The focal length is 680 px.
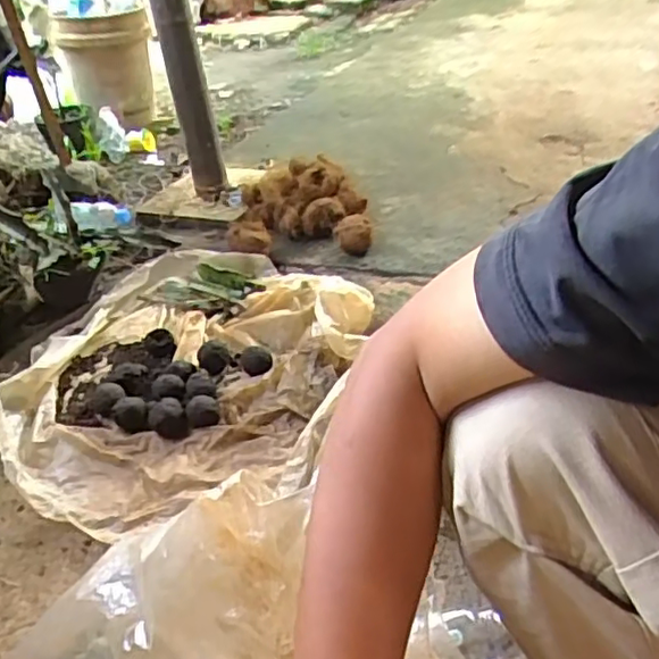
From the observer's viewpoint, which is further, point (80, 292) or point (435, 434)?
point (80, 292)

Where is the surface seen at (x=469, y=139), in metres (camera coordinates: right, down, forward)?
(0.394, -0.535, 1.918)

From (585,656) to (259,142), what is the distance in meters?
2.013

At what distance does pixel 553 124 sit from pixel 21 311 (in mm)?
1466

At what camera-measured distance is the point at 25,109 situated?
2074mm

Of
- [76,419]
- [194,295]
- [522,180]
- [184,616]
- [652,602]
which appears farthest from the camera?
[522,180]

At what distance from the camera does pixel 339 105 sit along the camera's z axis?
91.65 inches

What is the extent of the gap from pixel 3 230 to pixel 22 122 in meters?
1.050

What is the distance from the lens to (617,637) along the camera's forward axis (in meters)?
0.317

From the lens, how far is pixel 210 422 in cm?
100.6

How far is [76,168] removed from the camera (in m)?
1.841

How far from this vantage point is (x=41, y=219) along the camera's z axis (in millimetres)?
1472

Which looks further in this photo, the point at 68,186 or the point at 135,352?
the point at 68,186

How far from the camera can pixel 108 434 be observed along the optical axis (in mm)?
1024

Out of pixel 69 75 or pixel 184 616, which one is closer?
pixel 184 616

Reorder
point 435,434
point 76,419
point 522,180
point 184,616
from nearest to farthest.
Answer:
point 435,434 → point 184,616 → point 76,419 → point 522,180

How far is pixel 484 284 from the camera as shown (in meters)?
0.312

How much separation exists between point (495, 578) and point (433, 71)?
95.97 inches

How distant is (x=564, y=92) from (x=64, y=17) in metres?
1.577

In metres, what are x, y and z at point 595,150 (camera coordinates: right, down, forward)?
(0.682, -0.458, 1.746)

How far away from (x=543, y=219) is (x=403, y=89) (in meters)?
2.305

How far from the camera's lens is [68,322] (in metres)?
1.313

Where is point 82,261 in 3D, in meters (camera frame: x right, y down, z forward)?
(-0.490, -0.134, 1.353)
